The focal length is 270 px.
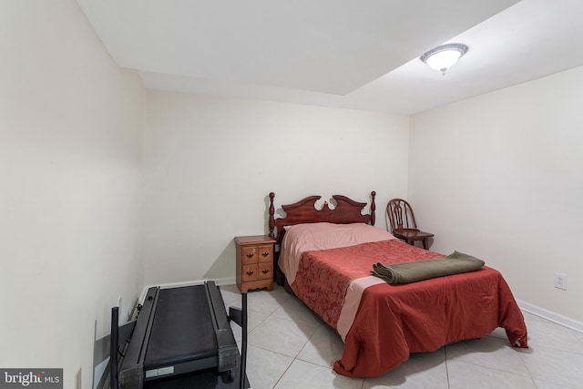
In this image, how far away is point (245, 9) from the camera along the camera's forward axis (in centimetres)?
126

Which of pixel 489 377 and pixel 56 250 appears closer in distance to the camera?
pixel 56 250

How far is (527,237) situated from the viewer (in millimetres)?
2875

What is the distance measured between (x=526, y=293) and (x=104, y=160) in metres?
4.05

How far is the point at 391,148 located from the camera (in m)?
4.34

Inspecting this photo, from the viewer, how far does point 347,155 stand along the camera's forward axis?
407 centimetres

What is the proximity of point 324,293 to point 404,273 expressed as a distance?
710 mm

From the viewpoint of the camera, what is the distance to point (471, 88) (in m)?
3.09

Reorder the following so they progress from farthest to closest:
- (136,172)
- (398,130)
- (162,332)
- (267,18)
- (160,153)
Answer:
1. (398,130)
2. (160,153)
3. (136,172)
4. (162,332)
5. (267,18)

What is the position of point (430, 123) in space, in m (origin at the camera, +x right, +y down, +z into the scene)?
(2.04, -1.05, 4.02)

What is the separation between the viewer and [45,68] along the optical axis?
97cm

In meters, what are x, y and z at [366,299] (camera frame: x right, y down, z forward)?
(0.52, 0.73, 1.91)

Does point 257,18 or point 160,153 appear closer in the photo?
point 257,18

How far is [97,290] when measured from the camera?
1.56 meters

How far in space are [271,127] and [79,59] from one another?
2.48 m

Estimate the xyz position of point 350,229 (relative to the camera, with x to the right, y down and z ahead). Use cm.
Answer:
(76, 45, 352)

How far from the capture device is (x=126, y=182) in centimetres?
227

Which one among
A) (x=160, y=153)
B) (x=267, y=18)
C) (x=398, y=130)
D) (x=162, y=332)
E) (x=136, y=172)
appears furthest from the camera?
(x=398, y=130)

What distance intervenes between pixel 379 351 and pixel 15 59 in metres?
2.26

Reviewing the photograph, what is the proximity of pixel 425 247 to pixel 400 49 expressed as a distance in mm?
2965

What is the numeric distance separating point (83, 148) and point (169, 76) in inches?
65.8

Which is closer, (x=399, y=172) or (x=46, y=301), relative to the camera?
(x=46, y=301)

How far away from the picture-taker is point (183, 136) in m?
3.27
